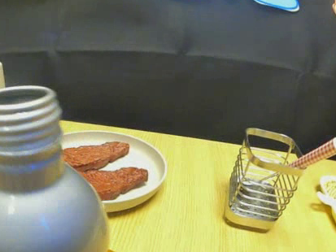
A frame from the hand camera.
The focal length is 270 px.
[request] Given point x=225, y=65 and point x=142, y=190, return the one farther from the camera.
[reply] point x=225, y=65
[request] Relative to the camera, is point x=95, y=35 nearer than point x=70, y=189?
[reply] No
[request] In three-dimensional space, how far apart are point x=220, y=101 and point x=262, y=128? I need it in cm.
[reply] 12.2
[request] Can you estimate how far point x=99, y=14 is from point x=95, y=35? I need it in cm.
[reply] 5.8
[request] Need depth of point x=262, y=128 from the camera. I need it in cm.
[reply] 59.3
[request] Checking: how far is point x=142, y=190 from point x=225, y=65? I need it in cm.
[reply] 37.3
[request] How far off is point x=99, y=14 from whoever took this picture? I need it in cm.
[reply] 53.7
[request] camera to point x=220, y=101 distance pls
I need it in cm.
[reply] 58.4
